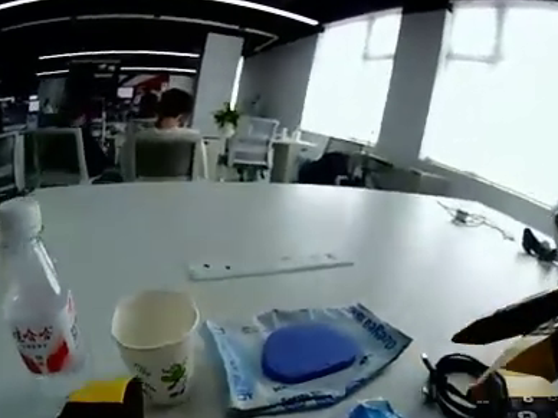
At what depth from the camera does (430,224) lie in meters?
0.899

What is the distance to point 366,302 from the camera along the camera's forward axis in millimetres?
414

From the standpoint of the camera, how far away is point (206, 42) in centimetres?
492.6

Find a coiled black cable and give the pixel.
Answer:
(449, 387)

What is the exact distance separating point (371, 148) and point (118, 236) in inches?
123.35

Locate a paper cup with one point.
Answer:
[156, 344]

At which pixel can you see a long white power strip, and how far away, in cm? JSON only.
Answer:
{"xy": [269, 266], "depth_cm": 48.4}

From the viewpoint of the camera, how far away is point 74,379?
15.9 centimetres

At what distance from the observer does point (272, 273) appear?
0.462 meters

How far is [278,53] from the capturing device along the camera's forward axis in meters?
5.188

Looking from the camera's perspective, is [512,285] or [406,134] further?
[406,134]

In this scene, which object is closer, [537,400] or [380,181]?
[537,400]

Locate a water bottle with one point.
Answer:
(36, 308)

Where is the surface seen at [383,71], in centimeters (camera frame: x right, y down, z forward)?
(116.0, -164.3, 314.6)

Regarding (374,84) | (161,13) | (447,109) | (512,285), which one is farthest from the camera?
(161,13)

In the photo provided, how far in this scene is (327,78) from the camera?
4.017 metres

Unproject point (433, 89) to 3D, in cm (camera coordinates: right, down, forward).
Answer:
(143.5, -119.5, 249.8)

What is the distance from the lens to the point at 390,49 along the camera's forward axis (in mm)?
3034

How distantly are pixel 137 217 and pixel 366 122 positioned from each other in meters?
3.261

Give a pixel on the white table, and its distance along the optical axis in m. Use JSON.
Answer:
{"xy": [291, 220], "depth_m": 0.718}

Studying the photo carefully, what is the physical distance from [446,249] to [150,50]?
614.6 cm

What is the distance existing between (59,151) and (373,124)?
10.120 ft
